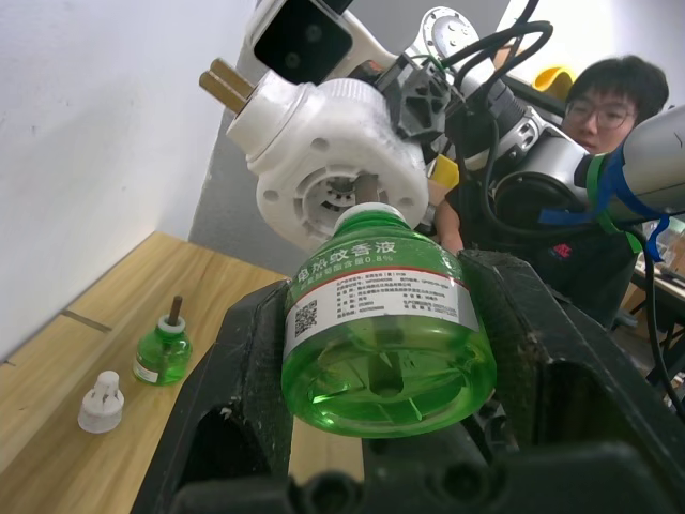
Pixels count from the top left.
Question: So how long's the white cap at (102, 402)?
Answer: 4.1cm

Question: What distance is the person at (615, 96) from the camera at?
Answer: 88.1cm

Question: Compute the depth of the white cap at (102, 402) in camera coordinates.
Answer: 27.0cm

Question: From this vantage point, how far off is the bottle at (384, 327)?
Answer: 7.1cm

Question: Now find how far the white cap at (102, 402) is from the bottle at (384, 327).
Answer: 27.1cm

